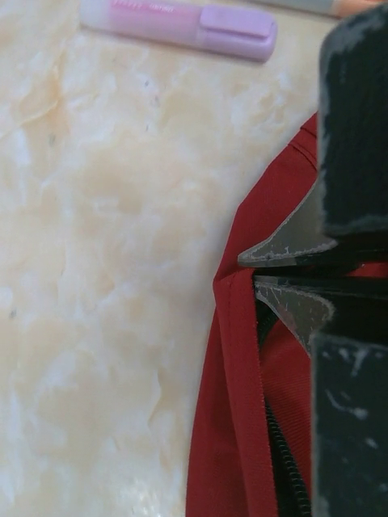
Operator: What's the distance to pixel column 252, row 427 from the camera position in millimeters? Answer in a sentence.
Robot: The camera is 150 mm from pixel column 252, row 427.
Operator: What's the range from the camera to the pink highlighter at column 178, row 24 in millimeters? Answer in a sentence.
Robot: Its depth is about 204 mm.
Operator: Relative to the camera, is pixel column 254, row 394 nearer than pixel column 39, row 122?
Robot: yes
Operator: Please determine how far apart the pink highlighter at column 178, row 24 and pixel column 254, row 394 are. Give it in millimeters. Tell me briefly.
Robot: Looks like 206 mm.
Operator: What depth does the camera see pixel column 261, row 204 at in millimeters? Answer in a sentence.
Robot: That's 185 mm.
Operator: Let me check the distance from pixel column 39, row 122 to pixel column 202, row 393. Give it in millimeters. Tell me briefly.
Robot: ~179 mm
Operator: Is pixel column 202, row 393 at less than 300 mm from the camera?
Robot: yes
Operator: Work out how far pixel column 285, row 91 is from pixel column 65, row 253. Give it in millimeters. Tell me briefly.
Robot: 159 mm
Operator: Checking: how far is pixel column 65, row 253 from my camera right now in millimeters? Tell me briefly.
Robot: Somewhere near 193 mm.
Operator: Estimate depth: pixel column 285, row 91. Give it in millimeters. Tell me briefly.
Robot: Maybe 208 mm.
